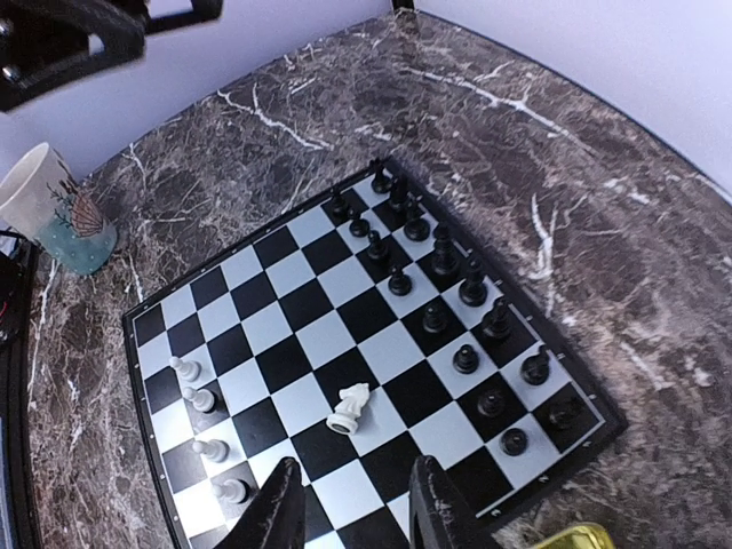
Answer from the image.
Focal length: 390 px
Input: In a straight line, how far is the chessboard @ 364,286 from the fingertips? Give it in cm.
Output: It's 18.0 cm.
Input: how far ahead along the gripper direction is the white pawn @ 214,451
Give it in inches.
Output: Approximately 3.5 in.
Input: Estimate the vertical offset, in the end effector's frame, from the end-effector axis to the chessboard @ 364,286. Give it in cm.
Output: It's 3.5 cm down in the gripper's frame.
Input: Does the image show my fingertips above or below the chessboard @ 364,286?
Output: In the image, the fingertips are below the chessboard @ 364,286.
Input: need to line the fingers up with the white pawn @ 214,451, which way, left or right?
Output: Should be left.
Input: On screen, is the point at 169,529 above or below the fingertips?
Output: In the camera image, the point at 169,529 is below the fingertips.
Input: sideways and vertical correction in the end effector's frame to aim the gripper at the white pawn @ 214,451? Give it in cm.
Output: Move 9.0 cm left and 10.8 cm down.
